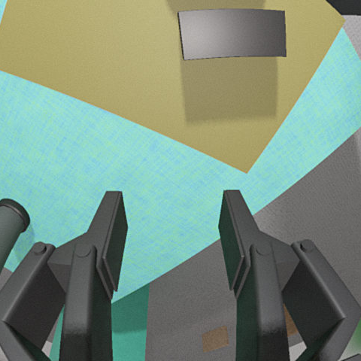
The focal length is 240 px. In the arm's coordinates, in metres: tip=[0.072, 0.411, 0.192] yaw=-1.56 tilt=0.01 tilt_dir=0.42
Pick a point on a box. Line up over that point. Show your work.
Box: pixel (232, 33)
Where the gripper would land: (172, 82)
Offset right in the image ≈ 0.072 m
Offset up in the image ≈ 0.073 m
Image right, in the arm's axes = (cos(yaw), sin(yaw)) = (cos(-1.56), sin(-1.56)) = (0.011, -1.000)
Image up, in the arm's axes = (-sin(yaw), cos(yaw)) = (1.000, 0.011)
Move = offset right × image right + offset up × image up = 0.072 × (0.011, -1.000) + 0.073 × (1.000, 0.011) = (0.074, -0.071) m
Target = tip + move = (0.072, 0.411) + (0.074, -0.071) = (0.146, 0.340) m
Distance to move = √(0.074² + (-0.071)²) = 0.103 m
Lined up before the move (within 0.02 m)? 0.103 ≥ 0.02, so no
